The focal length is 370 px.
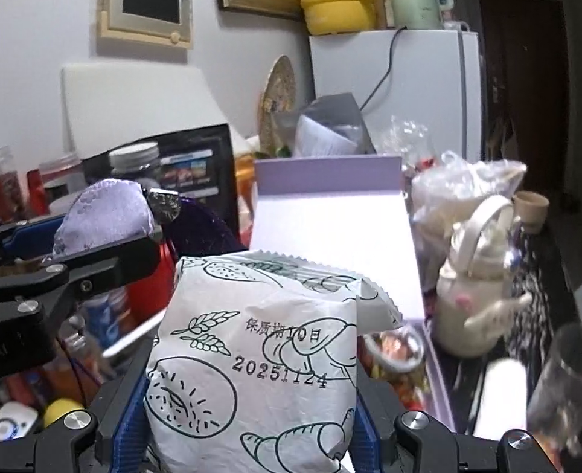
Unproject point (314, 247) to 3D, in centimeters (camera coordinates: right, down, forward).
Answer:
(3.2, 1.4, 49.4)

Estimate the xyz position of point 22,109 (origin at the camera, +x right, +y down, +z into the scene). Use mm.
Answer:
(-386, -194, 418)

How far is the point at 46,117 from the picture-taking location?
456 millimetres

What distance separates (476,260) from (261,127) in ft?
1.63

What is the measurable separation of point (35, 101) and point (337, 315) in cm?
56.5

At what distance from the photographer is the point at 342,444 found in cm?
7.6

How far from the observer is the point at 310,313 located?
9.4 centimetres

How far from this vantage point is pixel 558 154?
9.628ft

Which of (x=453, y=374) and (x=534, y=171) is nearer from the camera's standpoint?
(x=453, y=374)

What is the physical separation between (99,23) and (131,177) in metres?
0.34

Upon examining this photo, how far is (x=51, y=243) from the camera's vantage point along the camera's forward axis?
0.551 feet

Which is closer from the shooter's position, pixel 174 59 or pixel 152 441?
pixel 152 441

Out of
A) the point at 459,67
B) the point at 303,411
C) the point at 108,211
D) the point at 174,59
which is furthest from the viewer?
the point at 459,67

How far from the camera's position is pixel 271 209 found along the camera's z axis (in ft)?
1.80

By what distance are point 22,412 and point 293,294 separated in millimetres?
441

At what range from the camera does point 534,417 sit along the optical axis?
0.29 metres

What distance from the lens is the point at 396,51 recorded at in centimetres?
93.4

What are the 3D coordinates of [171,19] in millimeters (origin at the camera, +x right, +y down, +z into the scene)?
(-224, -433, 618)

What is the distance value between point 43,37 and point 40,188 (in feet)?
0.80

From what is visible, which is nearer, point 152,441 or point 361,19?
point 152,441

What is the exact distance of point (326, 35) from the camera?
3.277 ft

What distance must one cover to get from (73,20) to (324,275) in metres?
0.62

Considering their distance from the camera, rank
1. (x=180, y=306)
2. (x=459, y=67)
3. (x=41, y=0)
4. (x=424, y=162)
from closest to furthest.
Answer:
1. (x=180, y=306)
2. (x=41, y=0)
3. (x=424, y=162)
4. (x=459, y=67)
